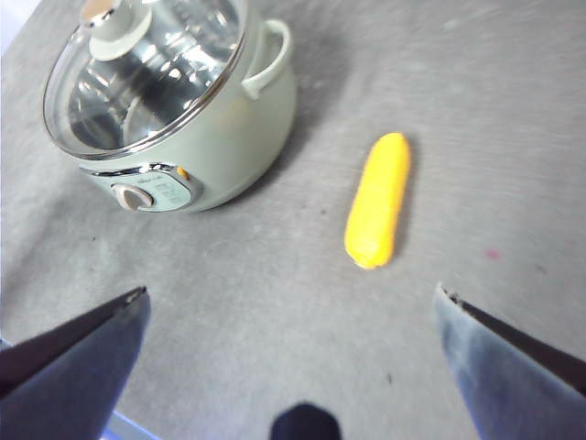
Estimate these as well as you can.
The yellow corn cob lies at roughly 0.361m from the camera.
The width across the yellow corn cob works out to 0.040m.
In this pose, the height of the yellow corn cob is 0.030m.
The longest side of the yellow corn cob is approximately 0.133m.
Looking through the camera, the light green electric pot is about 0.503m away.
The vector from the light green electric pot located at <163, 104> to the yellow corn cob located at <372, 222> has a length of 0.304m.
